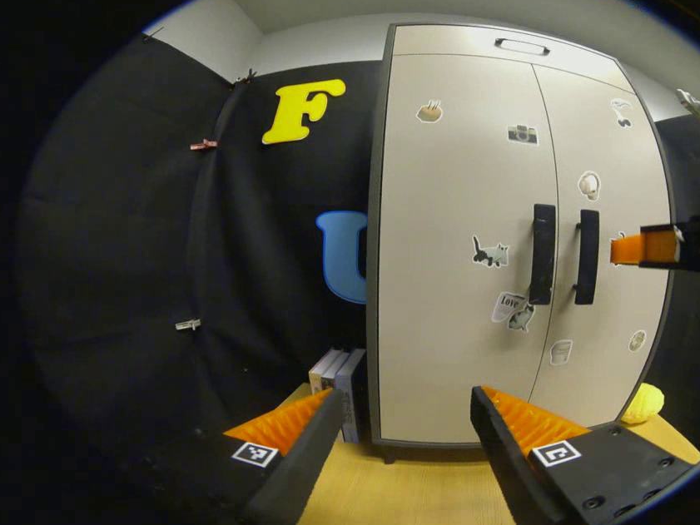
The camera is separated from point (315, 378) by 51.7 cm.
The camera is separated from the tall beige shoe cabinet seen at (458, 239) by 31.6 cm.
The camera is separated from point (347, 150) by 77.7 cm.
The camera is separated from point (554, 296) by 27.4 cm.
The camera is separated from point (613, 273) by 23.8 cm.
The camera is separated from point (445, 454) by 43.6 cm.
